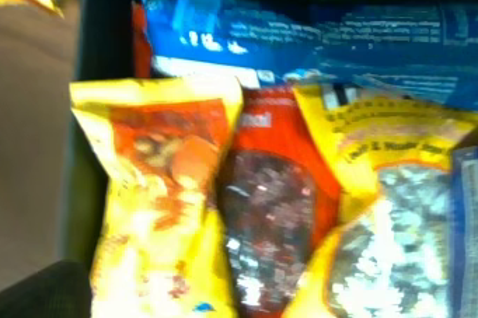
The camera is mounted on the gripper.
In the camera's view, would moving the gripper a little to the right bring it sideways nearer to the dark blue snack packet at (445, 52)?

yes

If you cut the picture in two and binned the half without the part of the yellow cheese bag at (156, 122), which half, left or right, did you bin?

right

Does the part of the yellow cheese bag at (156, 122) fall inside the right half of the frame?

no

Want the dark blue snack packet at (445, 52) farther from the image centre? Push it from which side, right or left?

left

